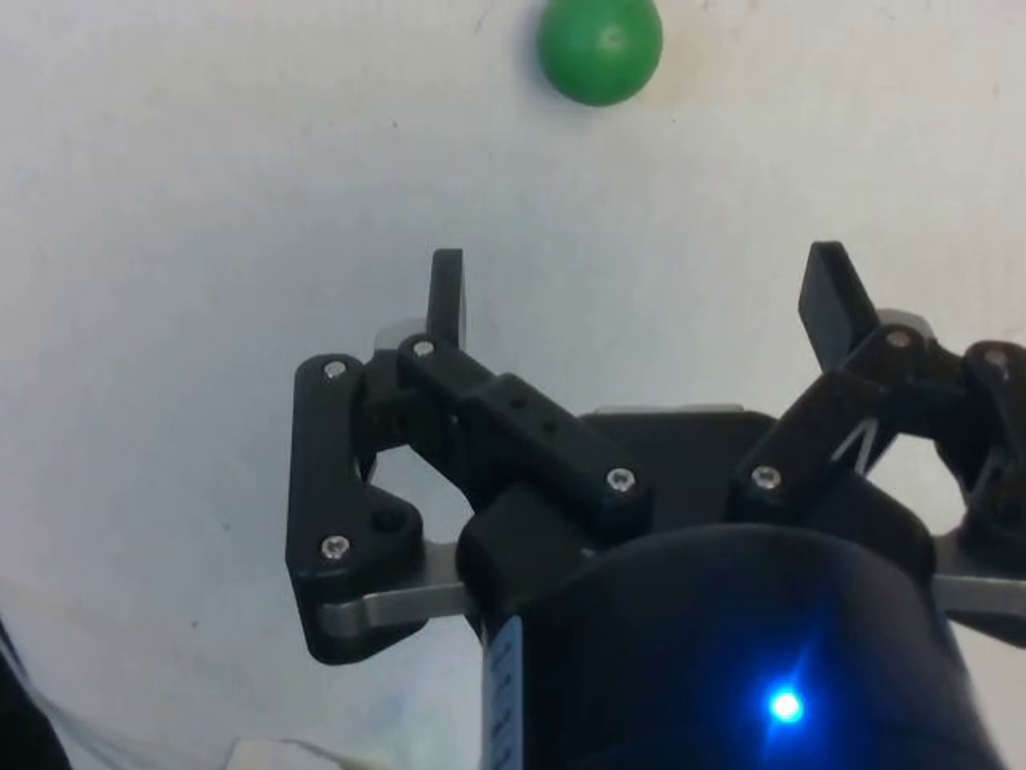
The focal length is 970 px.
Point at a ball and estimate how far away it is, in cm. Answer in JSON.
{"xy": [600, 44], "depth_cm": 32.4}
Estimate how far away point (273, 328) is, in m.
0.452
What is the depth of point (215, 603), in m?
0.568
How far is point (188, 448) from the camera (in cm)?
49.9
